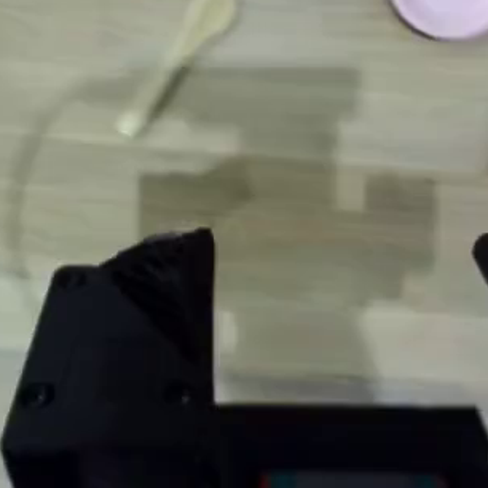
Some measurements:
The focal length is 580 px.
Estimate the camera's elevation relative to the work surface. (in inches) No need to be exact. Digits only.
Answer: 15
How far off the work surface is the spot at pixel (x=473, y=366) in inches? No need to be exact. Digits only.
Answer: 0
